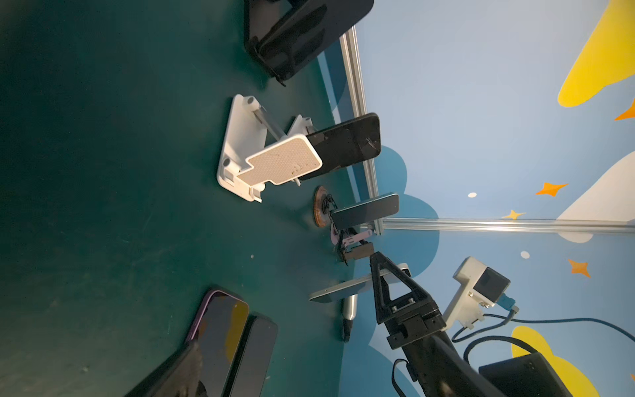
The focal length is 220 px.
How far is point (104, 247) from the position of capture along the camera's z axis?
0.504 ft

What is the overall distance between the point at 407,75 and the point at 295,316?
56.1 centimetres

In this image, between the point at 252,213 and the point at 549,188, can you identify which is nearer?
the point at 252,213

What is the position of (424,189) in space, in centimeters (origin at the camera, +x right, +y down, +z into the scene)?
(41.8, -10.3, 82.4)

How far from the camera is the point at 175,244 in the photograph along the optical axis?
201 mm

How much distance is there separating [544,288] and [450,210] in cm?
37.2

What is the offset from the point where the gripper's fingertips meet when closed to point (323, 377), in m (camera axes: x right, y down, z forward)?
(0.030, 0.329, 0.481)

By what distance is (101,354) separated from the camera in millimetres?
153

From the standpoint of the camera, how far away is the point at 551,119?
21.04 inches

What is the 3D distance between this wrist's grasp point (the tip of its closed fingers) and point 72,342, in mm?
159

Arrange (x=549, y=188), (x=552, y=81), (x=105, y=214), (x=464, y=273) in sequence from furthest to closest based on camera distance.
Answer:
(x=549, y=188), (x=552, y=81), (x=464, y=273), (x=105, y=214)

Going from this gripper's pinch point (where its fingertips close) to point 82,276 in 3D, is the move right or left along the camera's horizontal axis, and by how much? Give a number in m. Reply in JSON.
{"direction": "left", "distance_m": 0.148}

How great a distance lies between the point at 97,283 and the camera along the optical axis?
0.150 metres

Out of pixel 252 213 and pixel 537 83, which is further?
pixel 537 83

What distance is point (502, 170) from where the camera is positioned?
683 mm

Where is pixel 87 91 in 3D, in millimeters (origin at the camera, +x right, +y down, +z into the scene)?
(-145, -78, 144)

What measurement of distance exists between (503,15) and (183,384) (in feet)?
2.143

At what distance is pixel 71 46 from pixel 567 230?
1276mm

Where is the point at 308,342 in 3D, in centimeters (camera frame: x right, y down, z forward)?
(-0.9, 24.7, 47.8)

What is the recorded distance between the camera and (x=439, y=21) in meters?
0.431

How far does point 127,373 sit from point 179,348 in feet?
0.137

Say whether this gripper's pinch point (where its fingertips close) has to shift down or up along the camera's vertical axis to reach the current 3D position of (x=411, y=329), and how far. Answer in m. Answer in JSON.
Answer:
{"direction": "down", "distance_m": 0.058}

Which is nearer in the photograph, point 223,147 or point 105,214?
point 105,214

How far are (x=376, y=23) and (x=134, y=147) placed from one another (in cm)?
50.3

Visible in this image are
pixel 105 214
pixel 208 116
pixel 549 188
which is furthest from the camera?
pixel 549 188

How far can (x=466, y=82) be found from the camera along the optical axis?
1.670ft

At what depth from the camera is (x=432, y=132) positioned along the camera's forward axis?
628 millimetres
